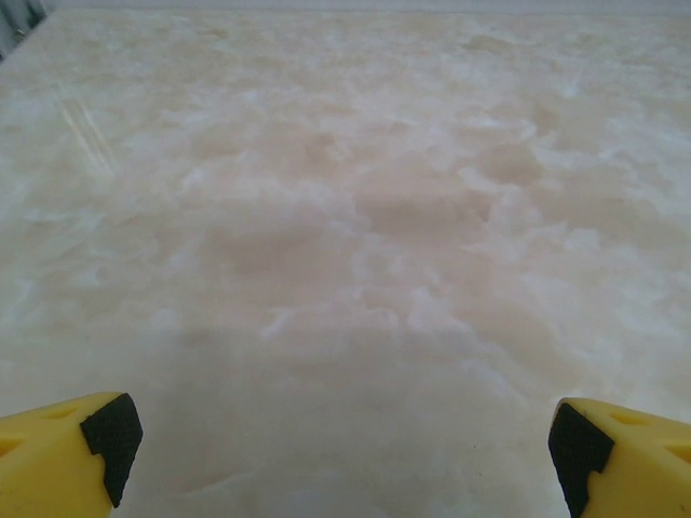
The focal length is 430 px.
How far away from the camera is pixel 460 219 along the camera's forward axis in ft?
0.71

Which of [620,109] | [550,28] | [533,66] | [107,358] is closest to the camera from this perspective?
[107,358]

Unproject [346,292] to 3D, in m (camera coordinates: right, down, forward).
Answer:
(0.003, 0.014, 0.189)

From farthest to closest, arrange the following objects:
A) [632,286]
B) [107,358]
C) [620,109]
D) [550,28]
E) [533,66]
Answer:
1. [550,28]
2. [533,66]
3. [620,109]
4. [632,286]
5. [107,358]

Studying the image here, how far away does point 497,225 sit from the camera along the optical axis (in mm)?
214

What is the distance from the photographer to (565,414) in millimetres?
89

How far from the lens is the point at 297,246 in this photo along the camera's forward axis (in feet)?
0.67

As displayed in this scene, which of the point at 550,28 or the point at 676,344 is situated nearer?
the point at 676,344

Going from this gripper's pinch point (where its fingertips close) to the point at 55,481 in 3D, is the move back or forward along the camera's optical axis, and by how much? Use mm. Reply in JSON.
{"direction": "back", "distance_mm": 24}

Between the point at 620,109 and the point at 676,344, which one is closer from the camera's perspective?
the point at 676,344

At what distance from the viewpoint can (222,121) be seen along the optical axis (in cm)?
26.8

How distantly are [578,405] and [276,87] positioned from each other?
27.0cm

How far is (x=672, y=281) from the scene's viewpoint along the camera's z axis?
193 millimetres

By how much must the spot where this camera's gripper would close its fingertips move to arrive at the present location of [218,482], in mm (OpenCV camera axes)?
(-41, 40, 49)

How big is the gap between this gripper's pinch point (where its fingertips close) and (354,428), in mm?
65

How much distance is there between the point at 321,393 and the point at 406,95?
21.1cm

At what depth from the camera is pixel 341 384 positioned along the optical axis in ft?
0.54

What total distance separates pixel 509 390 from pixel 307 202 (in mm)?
131

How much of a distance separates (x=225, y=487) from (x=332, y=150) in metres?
0.18

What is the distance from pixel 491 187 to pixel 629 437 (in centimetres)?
17.8

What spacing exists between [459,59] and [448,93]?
4.8 cm

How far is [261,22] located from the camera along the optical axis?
35.4 centimetres

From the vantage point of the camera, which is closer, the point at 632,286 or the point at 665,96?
the point at 632,286

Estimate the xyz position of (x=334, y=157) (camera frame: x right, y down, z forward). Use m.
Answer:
(-0.002, -0.061, 0.246)

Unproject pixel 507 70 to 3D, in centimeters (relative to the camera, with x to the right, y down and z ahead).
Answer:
(12.3, -13.9, 30.6)

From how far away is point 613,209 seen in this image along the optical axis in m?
0.22

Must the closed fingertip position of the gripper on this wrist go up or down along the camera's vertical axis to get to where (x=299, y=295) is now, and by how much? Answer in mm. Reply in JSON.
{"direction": "up", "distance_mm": 20}
